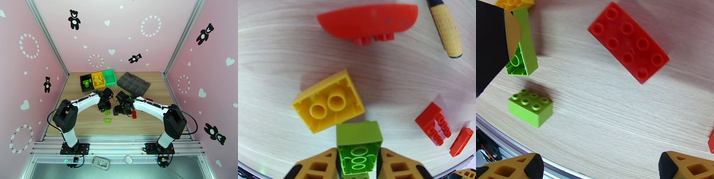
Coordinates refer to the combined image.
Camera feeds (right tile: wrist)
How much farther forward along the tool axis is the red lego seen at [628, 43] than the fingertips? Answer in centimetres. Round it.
6 centimetres
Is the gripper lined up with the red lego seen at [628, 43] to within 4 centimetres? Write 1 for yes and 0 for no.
0
